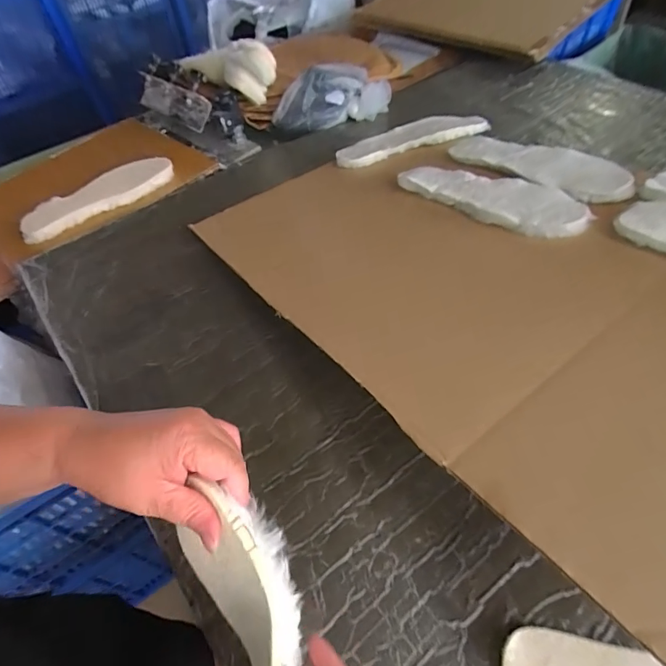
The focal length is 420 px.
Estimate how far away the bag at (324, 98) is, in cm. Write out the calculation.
Edge pixels: (272, 115), (391, 92)
Real size ≈ 25.8 cm
Size in the image = √((391 − 272)² + (115 − 92)²) = 121 px
Depth = focal length × real size / size in the image = 420 × 25.8 / 121 = 89.6 cm
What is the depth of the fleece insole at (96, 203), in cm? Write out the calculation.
Edge pixels: (20, 231), (172, 164)
Real size ≈ 31.6 cm
Size in the image = √((172 − 20)² + (231 − 164)²) = 166 px
Depth = focal length × real size / size in the image = 420 × 31.6 / 166 = 80.0 cm
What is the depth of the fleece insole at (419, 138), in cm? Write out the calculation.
Edge pixels: (336, 161), (485, 119)
Real size ≈ 28.9 cm
Size in the image = √((485 − 336)² + (161 − 119)²) = 155 px
Depth = focal length × real size / size in the image = 420 × 28.9 / 155 = 78.3 cm
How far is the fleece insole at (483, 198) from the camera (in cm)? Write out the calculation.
Edge pixels: (399, 173), (588, 226)
Real size ≈ 27.7 cm
Size in the image = √((588 − 399)² + (226 − 173)²) = 196 px
Depth = focal length × real size / size in the image = 420 × 27.7 / 196 = 59.4 cm
